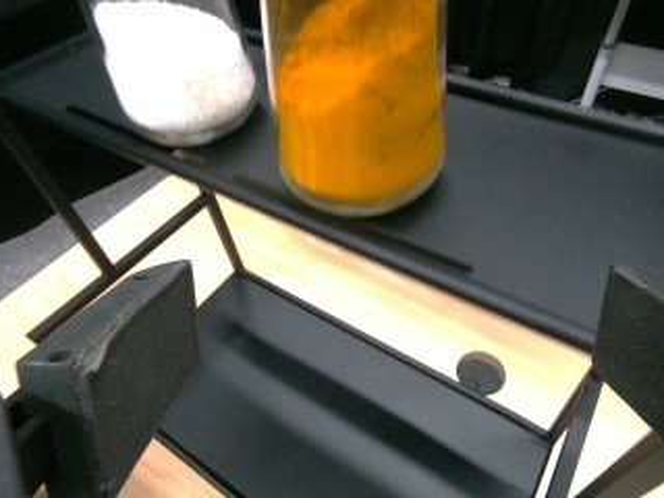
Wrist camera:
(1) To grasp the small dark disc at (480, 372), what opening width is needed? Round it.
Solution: 5 cm
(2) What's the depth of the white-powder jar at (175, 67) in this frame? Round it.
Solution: 18 cm
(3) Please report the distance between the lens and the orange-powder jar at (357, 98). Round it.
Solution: 14 cm
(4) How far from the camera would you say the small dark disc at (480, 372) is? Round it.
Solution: 44 cm
